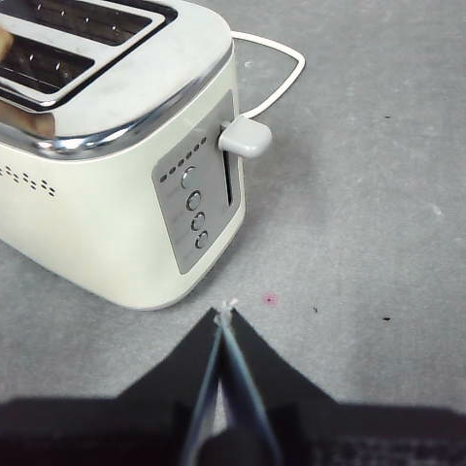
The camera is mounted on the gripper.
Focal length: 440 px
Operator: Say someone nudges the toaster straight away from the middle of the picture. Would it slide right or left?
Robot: left
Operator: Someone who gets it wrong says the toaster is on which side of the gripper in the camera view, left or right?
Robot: right
